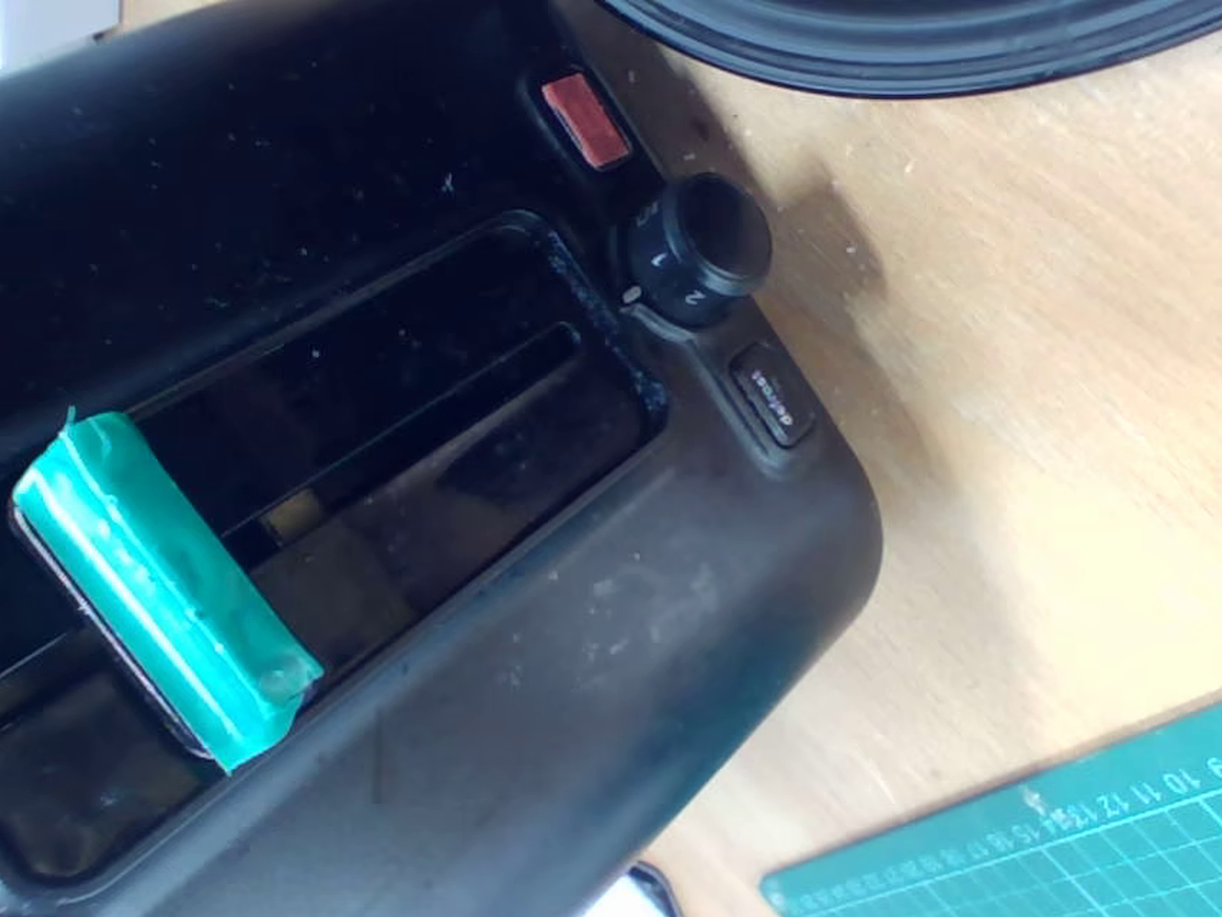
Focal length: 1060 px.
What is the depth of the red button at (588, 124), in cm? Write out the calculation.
Real size ≈ 2.3 cm
Edge pixels: (558, 79), (615, 164)
Size in the image = √((615 − 558)² + (164 − 79)²) = 102 px
Distance from the camera = focal length × real size / size in the image = 1060 × 2.3 / 102 = 23.9 cm
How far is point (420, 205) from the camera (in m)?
0.222
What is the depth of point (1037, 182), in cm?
23.5
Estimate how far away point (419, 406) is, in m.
0.210
